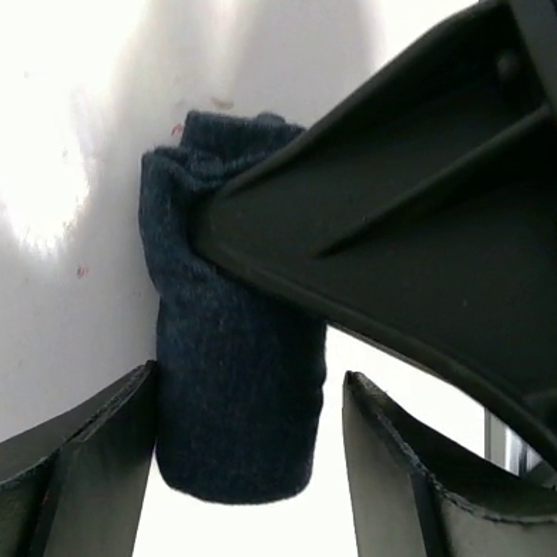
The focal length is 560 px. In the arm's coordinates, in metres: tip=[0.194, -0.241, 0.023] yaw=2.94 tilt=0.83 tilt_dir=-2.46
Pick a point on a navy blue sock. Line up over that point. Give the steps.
Navy blue sock: pixel (240, 354)
Spot straight below the gripper: (249, 380)
Error right in the picture ≈ -0.013 m
Error up in the picture ≈ 0.016 m
Picture right, in the arm's axes = (cos(yaw), sin(yaw)) = (cos(2.94), sin(2.94)) = (-0.980, 0.200)
Picture up, in the arm's axes = (-sin(yaw), cos(yaw)) = (-0.200, -0.980)
Move = error right * picture right + error up * picture up = -0.013 * (-0.980, 0.200) + 0.016 * (-0.200, -0.980) = (0.010, -0.018) m
New position = tip + move = (0.194, -0.241) + (0.010, -0.018) = (0.204, -0.259) m
Length of the move = sqrt(0.010^2 + (-0.018)^2) = 0.021 m
Already lined up (within 0.02 m)? 0.021 >= 0.02, so no
